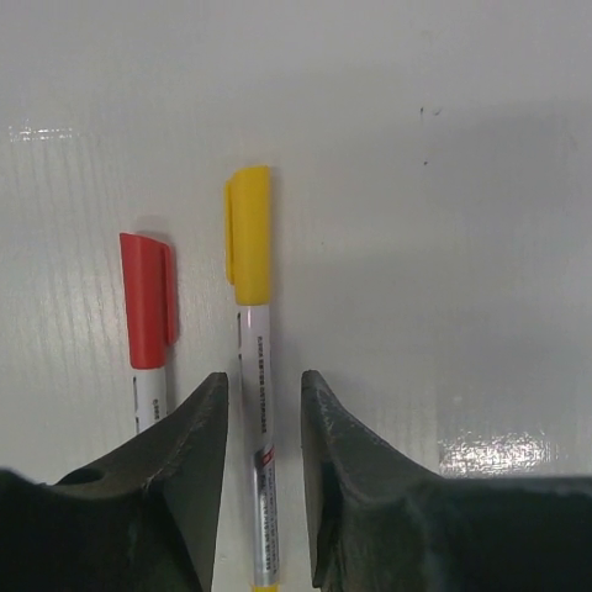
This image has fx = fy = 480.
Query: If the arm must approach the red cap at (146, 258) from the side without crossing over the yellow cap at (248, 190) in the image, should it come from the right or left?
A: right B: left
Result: B
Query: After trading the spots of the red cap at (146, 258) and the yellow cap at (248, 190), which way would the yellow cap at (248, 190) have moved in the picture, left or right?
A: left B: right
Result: A
